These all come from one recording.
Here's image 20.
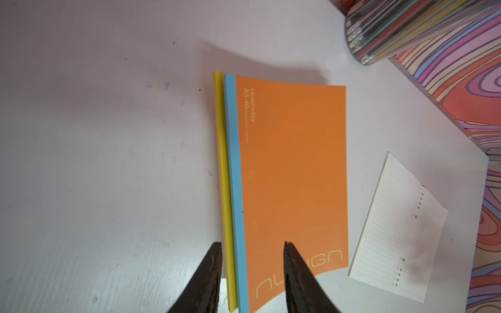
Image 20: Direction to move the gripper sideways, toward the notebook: right.
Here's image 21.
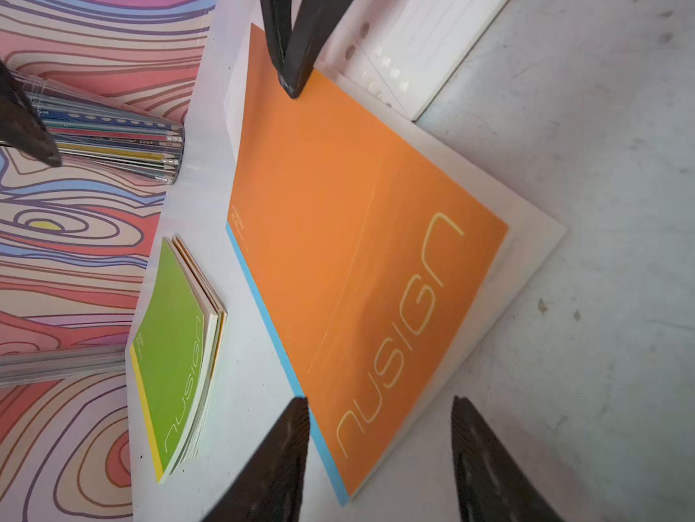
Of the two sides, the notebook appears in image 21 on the left.
